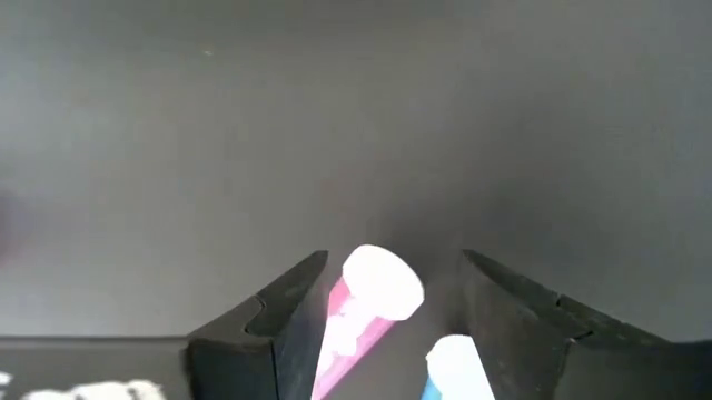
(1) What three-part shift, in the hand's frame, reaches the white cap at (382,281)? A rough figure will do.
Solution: left: 0.00 meters, down: 0.00 meters, back: 0.01 meters
